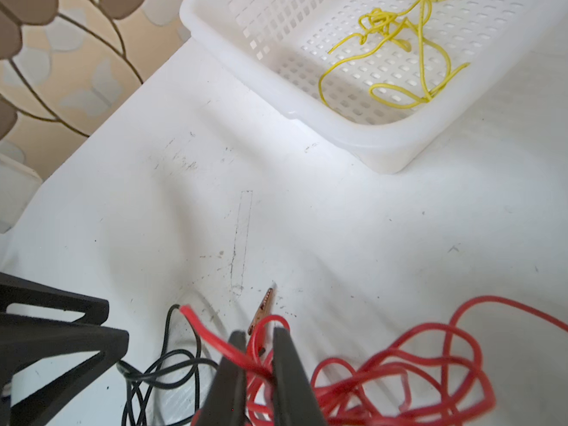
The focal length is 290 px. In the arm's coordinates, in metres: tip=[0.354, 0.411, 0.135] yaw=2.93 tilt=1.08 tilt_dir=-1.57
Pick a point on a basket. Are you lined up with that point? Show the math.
Basket: pixel (280, 0)
Where the gripper would land, going straight down: (323, 361)
Gap right in the image: about 0.005 m (measured in the arm's xy plane; from this camera angle, the point appears left of the landing spot)
Gap up in the image: about 0.315 m
Image right, in the arm's axes = (cos(yaw), sin(yaw)) = (cos(2.93), sin(2.93)) = (-0.978, 0.210)
Image up, in the arm's axes = (-sin(yaw), cos(yaw)) = (-0.210, -0.978)
Move = gap right * image right + gap up * image up = 0.005 * (-0.978, 0.210) + 0.315 * (-0.210, -0.978) = (-0.071, -0.307) m
Goal = tip + move = (0.354, 0.411) + (-0.071, -0.307) = (0.283, 0.104) m
Distance to move = sqrt((-0.071)^2 + (-0.307)^2) = 0.315 m
Lined up (within 0.02 m)? 0.315 >= 0.02, so no
